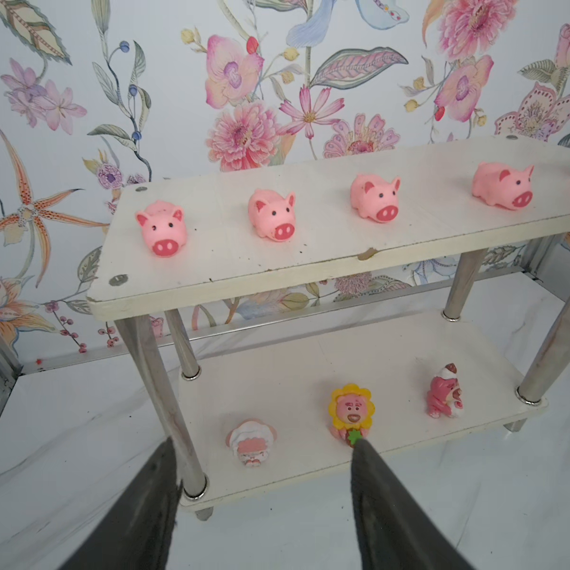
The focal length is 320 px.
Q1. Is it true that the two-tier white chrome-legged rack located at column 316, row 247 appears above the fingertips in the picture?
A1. yes

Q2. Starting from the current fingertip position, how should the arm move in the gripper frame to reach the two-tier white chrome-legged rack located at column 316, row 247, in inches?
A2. right by 1 inch, up by 0 inches and forward by 6 inches

